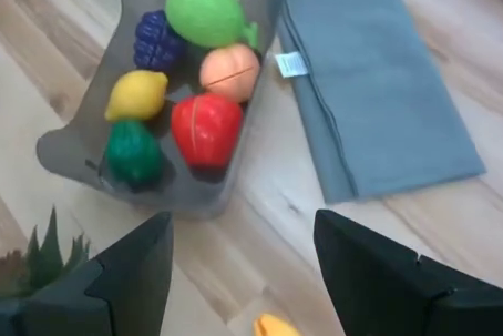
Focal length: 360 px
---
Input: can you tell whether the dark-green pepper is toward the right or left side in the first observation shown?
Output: left
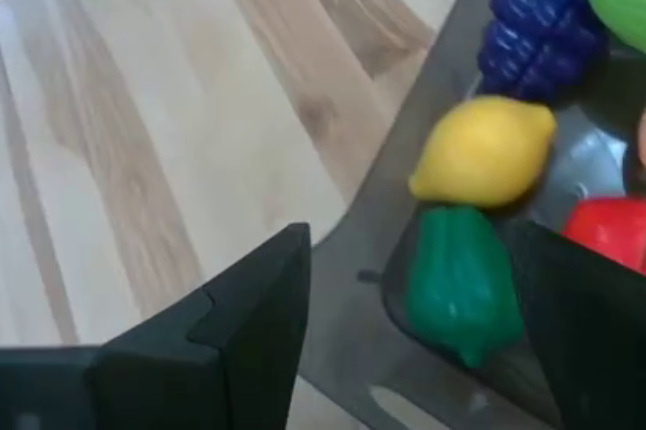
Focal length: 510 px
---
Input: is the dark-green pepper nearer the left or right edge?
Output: right
